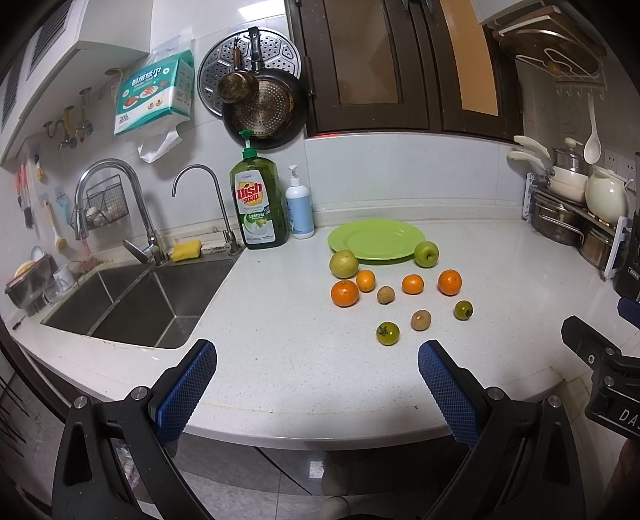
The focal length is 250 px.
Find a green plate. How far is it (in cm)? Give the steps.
Pixel: (376, 239)
Edge pixels: (327, 241), (425, 239)
Size in pixels = sqrt((425 - 327)^2 + (241 - 239)^2) = 98 px
Physical size ≈ 22.2 cm
Depth = focal length * physical size / size in pixels = 250 * 22.2 / 98 = 56.6 cm
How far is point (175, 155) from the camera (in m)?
0.591
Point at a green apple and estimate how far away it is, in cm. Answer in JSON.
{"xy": [426, 253], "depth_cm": 42.0}
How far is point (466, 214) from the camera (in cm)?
63.3
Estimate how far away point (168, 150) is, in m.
0.526
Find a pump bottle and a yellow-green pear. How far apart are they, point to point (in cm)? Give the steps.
Pump bottle: pixel (299, 208), depth ≈ 58.1 cm
Yellow-green pear: pixel (343, 264), depth ≈ 42.0 cm
Gap across the image ≈ 16.6 cm
Depth gap = 58.1 - 42.0 = 16.1 cm
Distance = sqrt(gap across the image^2 + depth gap^2) = sqrt(16.6^2 + 16.1^2) = 23.1 cm
